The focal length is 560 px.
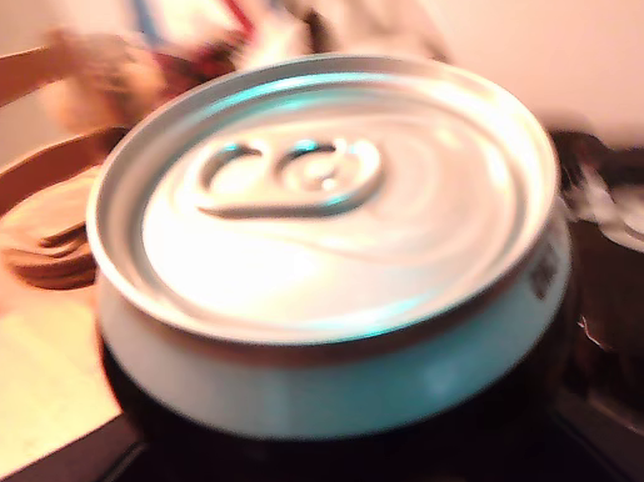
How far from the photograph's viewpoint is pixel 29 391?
52.5 centimetres

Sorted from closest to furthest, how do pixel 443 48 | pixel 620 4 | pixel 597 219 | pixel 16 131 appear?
pixel 597 219, pixel 620 4, pixel 443 48, pixel 16 131

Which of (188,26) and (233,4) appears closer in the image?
(233,4)

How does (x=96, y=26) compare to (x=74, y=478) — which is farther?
(x=96, y=26)

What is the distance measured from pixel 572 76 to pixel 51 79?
0.684 m

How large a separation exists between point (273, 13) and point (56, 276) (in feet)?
1.227

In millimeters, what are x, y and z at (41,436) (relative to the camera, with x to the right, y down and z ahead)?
(-233, 163, 482)

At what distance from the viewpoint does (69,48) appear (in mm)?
815

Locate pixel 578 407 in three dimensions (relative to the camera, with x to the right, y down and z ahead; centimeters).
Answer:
(4.7, 3.1, 10.1)

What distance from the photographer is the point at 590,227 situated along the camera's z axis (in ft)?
1.319

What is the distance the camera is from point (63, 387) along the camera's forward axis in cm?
52.2

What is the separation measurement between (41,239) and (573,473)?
0.640 meters

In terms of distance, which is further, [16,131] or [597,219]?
[16,131]

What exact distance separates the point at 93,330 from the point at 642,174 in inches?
20.48

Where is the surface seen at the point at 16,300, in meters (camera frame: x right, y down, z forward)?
(-0.329, 0.065, 0.632)

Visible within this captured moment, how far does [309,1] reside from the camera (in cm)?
65.9

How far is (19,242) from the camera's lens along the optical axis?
0.644 meters

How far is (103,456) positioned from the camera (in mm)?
88

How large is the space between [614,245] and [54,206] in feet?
1.937

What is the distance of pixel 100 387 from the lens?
1.692ft

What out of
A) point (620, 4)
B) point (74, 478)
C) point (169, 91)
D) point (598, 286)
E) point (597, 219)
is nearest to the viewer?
point (74, 478)

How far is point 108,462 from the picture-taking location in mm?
86
